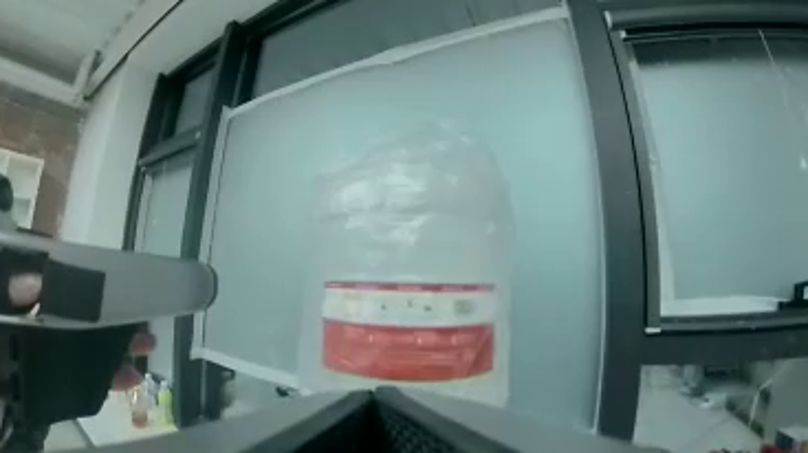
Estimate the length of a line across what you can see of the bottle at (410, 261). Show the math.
Real size ≈ 21.4 cm
Edge pixels: (316, 252), (509, 271)
Size in pixels = √((509 - 316)² + (271 - 252)²) = 194 px
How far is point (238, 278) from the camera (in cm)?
134.4
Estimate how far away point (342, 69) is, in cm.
122.6
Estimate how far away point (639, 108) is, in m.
0.64
